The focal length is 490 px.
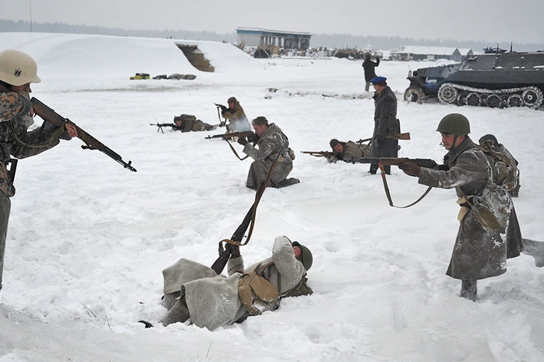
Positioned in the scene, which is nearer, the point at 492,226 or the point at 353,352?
the point at 353,352

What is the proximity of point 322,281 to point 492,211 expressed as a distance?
160 cm

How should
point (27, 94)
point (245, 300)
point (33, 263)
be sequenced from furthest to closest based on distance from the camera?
point (33, 263) → point (245, 300) → point (27, 94)

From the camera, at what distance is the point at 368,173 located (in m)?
8.65

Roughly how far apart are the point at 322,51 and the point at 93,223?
49.3 meters

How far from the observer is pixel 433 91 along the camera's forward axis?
16729mm

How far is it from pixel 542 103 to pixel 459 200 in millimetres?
12641

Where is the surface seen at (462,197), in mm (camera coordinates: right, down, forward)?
(1536, 130, 4040)

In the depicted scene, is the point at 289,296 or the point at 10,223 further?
the point at 10,223

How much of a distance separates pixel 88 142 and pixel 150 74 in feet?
77.6

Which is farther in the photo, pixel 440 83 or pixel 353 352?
pixel 440 83

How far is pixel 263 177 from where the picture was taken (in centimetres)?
765

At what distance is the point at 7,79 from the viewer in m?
2.82

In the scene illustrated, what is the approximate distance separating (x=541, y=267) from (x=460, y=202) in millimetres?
1535

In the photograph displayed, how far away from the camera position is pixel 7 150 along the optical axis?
9.60 feet

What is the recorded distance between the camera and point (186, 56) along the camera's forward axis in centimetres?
3197

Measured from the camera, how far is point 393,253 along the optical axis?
5.22 meters

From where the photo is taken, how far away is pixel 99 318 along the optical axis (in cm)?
361

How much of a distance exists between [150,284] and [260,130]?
11.9 feet

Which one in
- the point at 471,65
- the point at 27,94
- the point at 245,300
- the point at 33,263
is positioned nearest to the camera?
the point at 27,94

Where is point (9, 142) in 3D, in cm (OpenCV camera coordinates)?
(-168, -25, 300)

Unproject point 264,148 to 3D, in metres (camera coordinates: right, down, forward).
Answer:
(-0.12, -0.49, 7.40)

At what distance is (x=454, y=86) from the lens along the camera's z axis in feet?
52.2
